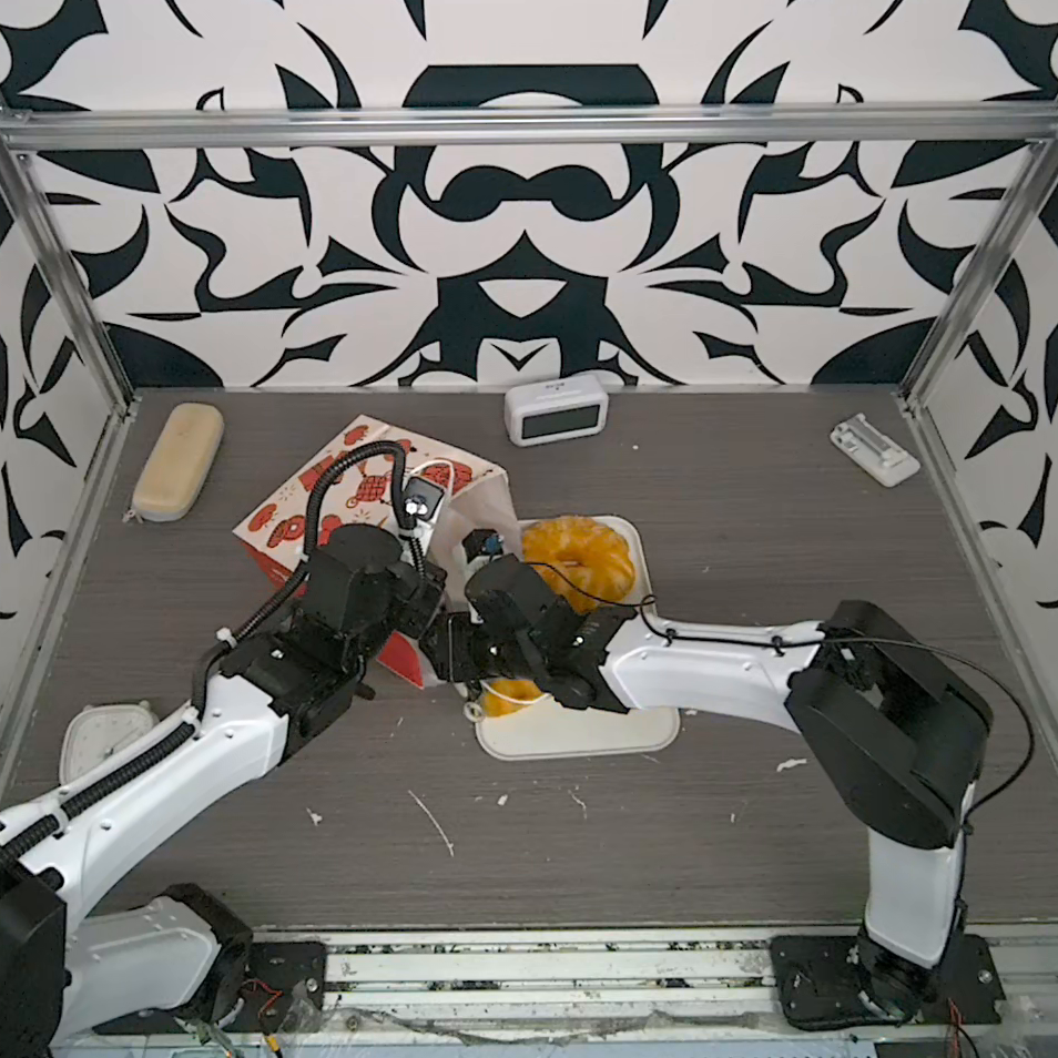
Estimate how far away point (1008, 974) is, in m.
0.757
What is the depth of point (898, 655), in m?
0.520
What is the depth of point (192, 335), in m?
1.196
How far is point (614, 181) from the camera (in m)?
1.034
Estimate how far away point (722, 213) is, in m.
1.069
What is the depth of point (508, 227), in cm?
107.3
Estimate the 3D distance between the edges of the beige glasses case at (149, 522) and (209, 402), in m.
0.190
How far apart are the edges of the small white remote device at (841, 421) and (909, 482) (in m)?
0.119
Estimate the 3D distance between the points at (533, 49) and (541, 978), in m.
0.925
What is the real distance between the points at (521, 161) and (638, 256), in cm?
20.8
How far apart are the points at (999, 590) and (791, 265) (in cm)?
49.9
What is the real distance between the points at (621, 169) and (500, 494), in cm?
44.1
